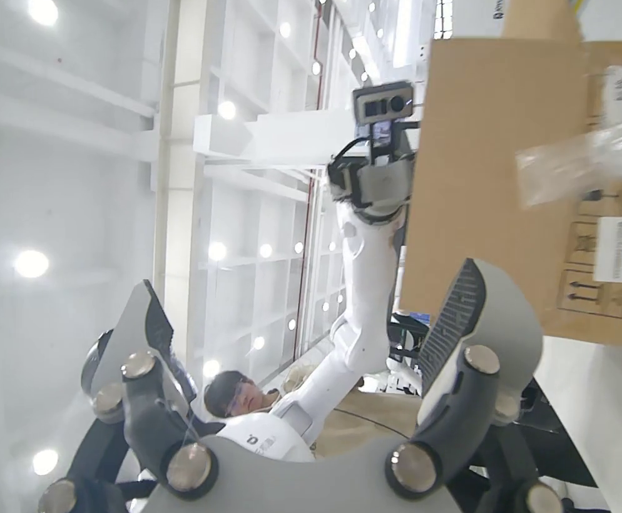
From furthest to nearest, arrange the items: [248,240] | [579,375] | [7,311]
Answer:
1. [248,240]
2. [7,311]
3. [579,375]

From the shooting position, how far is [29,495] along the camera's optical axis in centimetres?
275.1

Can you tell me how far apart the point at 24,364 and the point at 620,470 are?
4.009 metres

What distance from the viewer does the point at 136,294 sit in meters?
0.106

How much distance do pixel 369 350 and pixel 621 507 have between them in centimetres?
37.9

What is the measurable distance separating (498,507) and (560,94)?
0.288 m

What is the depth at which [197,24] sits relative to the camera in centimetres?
333.5

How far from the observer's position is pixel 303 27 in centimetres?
485.6

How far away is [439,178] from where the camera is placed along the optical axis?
10.05 inches

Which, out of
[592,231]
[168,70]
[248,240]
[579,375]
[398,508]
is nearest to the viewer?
[398,508]

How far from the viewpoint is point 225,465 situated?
0.057 meters

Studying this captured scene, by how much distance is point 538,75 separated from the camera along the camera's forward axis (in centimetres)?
22.2

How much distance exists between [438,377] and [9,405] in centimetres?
401.8

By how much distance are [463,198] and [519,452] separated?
22.1cm

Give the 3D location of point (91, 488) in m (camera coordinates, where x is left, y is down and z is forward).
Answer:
(0.047, 0.050, 0.063)

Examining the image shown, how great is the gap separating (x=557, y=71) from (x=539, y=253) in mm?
148

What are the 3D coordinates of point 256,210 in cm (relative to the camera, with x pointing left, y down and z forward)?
(88.1, -67.8, 479.4)

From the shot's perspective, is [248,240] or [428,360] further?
[248,240]

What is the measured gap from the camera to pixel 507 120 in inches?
9.21

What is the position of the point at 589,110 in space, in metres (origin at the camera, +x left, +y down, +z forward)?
(-0.219, -0.114, 0.214)

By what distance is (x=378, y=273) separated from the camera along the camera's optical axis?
478mm

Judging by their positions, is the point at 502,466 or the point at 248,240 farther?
the point at 248,240

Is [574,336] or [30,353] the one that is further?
[30,353]
